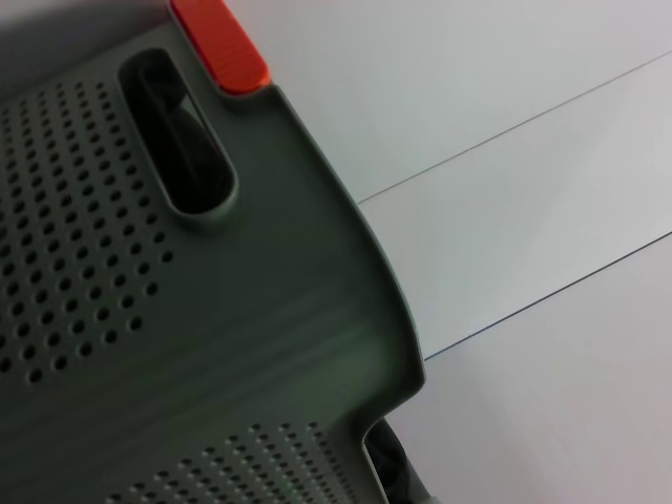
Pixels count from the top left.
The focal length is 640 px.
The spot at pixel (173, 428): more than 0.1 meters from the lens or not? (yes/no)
Yes.

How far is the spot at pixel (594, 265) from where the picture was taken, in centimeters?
89.4 centimeters.

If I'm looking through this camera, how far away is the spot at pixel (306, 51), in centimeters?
43.8 centimeters.

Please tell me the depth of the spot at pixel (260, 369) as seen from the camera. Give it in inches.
9.5 inches.

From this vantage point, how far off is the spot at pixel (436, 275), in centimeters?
73.1 centimeters.

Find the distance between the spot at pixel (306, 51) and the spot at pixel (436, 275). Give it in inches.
14.3 inches.

